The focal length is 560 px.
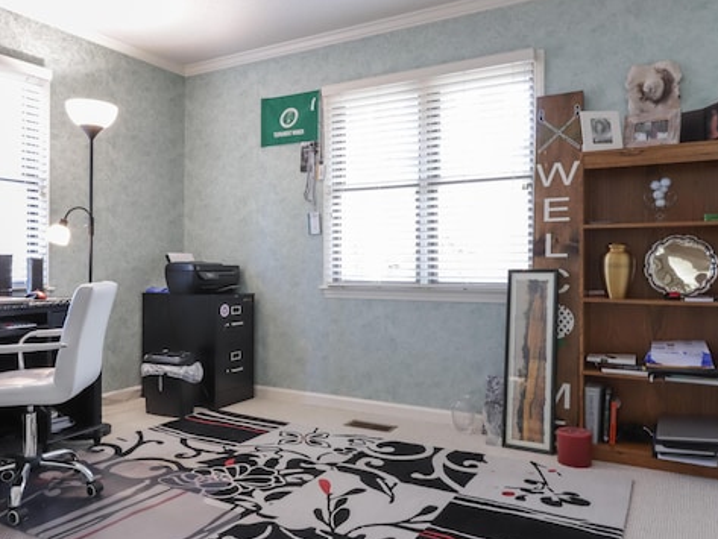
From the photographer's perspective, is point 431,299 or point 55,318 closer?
point 55,318

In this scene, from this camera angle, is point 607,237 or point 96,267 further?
point 96,267

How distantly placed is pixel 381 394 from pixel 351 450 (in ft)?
2.65

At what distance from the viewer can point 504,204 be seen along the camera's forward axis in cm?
348

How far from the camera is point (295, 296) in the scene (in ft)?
14.0

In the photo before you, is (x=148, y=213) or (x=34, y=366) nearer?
(x=34, y=366)

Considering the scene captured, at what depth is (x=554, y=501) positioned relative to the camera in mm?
2450

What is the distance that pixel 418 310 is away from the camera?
12.4ft

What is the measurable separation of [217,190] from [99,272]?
1127 mm

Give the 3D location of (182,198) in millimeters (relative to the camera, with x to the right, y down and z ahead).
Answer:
(-1520, -618, 4819)

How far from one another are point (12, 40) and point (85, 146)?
0.78 meters

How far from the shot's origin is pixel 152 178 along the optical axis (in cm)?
453

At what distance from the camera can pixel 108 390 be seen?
4.18m

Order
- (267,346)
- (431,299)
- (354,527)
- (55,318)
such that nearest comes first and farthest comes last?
(354,527)
(55,318)
(431,299)
(267,346)

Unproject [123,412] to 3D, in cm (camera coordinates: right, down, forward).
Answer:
(-166, 101, 398)

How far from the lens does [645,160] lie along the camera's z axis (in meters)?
2.82

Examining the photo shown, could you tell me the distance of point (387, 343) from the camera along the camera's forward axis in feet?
12.8

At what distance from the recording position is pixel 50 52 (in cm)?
378

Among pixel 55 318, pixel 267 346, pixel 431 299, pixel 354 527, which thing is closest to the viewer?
pixel 354 527

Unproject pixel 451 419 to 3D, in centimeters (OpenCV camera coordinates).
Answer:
(60, 97, 363)

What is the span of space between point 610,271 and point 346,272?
1.81 metres

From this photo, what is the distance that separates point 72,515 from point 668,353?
2.87 metres

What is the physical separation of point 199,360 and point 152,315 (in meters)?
0.54
